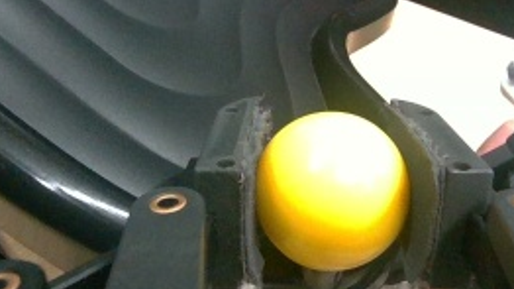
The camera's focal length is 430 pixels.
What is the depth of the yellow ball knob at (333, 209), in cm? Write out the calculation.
Physical span: about 3.3 cm
Opposite edges: (333, 113), (333, 270)
Span in pixels = 270 - 113 = 157 px
Distance from the camera = focal length * physical span / span in pixels = 430 * 3.3 / 157 = 9.0 cm
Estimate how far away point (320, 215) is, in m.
0.082
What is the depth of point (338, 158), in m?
0.086
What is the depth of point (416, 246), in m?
0.084
